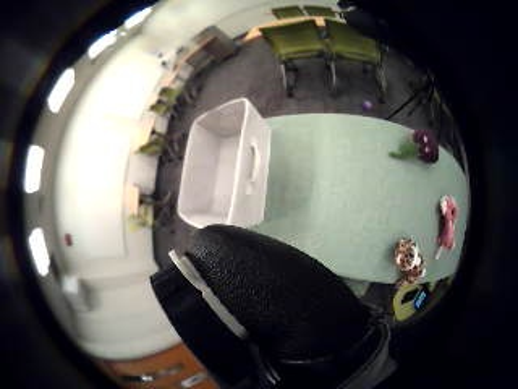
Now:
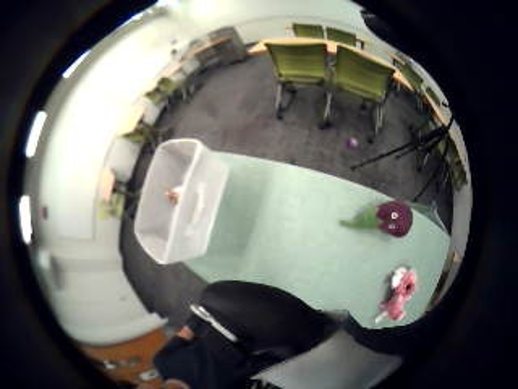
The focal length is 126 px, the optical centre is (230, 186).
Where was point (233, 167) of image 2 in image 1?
[275, 128]
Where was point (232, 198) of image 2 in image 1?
[281, 157]
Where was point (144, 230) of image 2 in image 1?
[189, 211]
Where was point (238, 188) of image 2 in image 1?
[285, 145]
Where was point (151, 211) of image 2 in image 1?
[195, 189]
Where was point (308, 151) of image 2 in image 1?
hidden
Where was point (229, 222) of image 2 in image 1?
[284, 182]
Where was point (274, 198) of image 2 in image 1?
[324, 145]
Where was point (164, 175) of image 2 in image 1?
[204, 150]
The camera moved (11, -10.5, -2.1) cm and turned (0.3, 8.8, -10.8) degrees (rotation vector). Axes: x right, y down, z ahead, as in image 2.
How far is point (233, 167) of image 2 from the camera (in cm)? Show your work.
Match in image 1: (275, 128)
Lens distortion: too large to triangulate
Depth by eye ≈ 44.5 cm
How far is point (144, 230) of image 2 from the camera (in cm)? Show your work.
Match in image 1: (189, 211)
Lens distortion: too large to triangulate
Depth by eye ≈ 37.9 cm
